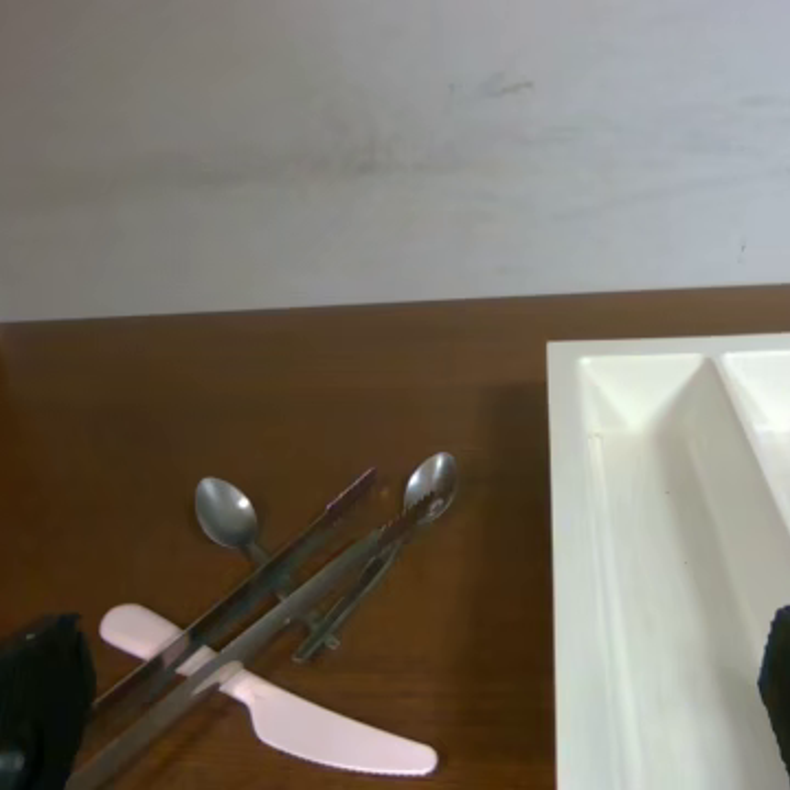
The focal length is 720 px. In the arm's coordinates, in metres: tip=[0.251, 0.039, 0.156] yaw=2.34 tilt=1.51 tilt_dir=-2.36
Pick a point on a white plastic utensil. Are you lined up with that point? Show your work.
White plastic utensil: pixel (301, 727)
Going straight down, the gripper lands: below the image
Gap right in the image: about -0.068 m
Gap up in the image: about 0.108 m
Image right, in the arm's axes = (cos(yaw), sin(yaw)) = (cos(2.34), sin(2.34)) = (-0.696, 0.718)
Image up, in the arm's axes = (-sin(yaw), cos(yaw)) = (-0.718, -0.696)
Move = gap right * image right + gap up * image up = -0.068 * (-0.696, 0.718) + 0.108 * (-0.718, -0.696) = (-0.030, -0.124) m
Goal = tip + move = (0.251, 0.039) + (-0.030, -0.124) = (0.221, -0.085) m
Length of the move = sqrt((-0.030)^2 + (-0.124)^2) = 0.128 m
Lined up (within 0.02 m)? 0.128 >= 0.02, so no
